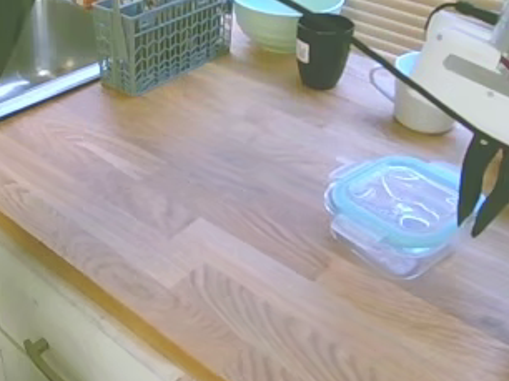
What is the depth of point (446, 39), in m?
0.57
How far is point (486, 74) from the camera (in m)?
0.55
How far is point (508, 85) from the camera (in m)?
0.54
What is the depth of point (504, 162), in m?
0.56
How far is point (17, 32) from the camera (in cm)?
26.0
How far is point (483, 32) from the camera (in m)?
0.55
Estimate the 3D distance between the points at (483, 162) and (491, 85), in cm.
7.1
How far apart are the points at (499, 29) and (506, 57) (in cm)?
2.6
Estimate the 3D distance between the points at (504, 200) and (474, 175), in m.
0.03
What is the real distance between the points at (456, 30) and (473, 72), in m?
0.04
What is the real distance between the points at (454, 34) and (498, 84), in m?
0.06
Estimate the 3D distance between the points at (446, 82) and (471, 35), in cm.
4.7
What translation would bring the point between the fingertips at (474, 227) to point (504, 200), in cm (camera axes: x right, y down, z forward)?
1.2, -2.9, -3.3
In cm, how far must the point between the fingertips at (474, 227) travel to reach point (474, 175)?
5.4
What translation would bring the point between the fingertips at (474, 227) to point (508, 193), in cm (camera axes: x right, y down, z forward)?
1.1, -3.6, -4.1
